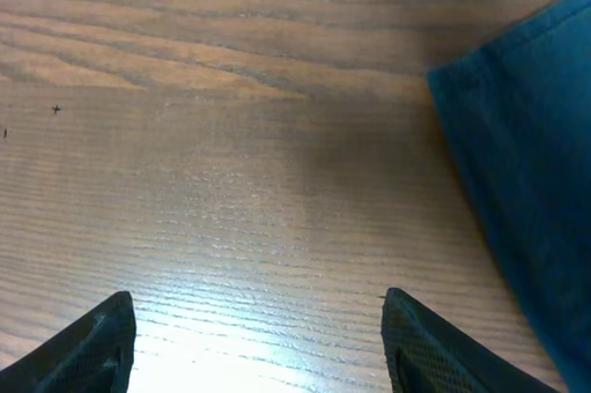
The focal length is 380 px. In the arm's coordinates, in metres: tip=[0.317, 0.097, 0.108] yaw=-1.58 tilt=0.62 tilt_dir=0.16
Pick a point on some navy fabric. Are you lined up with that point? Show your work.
Navy fabric: at (532, 94)
Spot straight below the gripper: (281, 283)
Error right in the picture ≈ 0.140 m
Error up in the picture ≈ 0.104 m
Picture right, in the arm's axes = (cos(yaw), sin(yaw)) = (cos(-1.58), sin(-1.58)) = (-0.009, -1.000)
Picture up, in the arm's axes = (-sin(yaw), cos(yaw)) = (1.000, -0.009)
Move = error right × picture right + error up × picture up = 0.140 × (-0.009, -1.000) + 0.104 × (1.000, -0.009) = (0.103, -0.141) m
Target = tip + move = (0.317, 0.097) + (0.103, -0.141) = (0.420, -0.044) m
Length of the move = √(0.103² + (-0.141)²) = 0.175 m
Lined up (within 0.02 m)? 0.175 ≥ 0.02, so no
